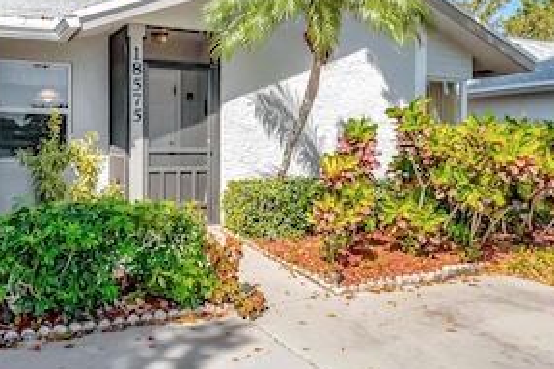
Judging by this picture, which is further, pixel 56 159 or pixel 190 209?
pixel 56 159

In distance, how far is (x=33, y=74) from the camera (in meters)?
7.27

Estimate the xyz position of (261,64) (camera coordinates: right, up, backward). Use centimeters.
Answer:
(-28, 198, -837)

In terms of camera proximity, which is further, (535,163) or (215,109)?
(215,109)

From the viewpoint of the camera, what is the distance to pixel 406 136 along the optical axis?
6.86 metres

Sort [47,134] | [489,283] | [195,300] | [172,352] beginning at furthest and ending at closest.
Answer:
[47,134]
[489,283]
[195,300]
[172,352]

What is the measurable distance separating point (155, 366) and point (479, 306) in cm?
324

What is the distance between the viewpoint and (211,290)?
472cm

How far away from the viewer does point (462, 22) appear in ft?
31.2

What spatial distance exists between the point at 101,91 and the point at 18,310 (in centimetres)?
457

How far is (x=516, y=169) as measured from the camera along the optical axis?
20.9 feet

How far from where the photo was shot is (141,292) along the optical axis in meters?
4.58

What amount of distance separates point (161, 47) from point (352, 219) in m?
4.02

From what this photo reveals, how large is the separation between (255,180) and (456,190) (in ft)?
9.34

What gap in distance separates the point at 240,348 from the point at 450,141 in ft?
12.8

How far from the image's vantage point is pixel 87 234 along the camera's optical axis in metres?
3.98

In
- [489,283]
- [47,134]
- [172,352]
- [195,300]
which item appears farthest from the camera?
[47,134]

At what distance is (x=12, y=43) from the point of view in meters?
6.99

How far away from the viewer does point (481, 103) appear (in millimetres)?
15973

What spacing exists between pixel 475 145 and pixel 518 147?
469mm

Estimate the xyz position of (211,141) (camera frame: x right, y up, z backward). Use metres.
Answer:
(-1.06, 0.69, -8.07)

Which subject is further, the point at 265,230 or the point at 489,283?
the point at 265,230

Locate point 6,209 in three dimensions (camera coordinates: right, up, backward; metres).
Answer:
(-3.94, -0.35, -7.22)
